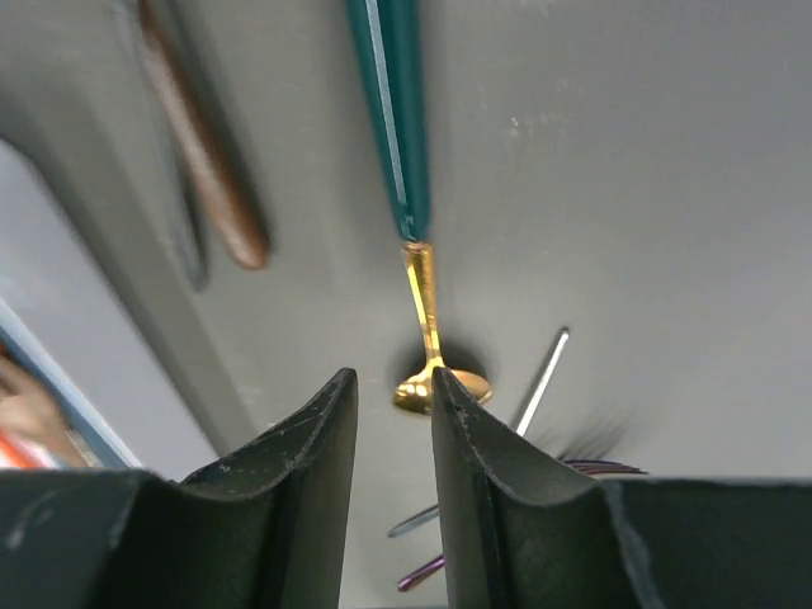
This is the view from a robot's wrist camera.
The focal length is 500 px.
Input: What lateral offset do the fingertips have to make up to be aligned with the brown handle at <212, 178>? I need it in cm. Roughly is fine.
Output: I'd say 5 cm to the left.
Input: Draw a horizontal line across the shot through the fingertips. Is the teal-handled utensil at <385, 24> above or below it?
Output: In the shot, the teal-handled utensil at <385, 24> is above the fingertips.
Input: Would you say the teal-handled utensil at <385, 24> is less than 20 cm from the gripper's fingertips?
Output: yes
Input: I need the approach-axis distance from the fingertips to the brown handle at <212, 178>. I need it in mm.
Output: I'd say 33 mm.
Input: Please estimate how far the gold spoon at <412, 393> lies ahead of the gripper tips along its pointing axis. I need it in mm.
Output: Something like 22 mm.
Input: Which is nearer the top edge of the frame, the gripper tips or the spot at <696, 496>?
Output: The gripper tips are nearer the top of the frame than the spot at <696, 496>.
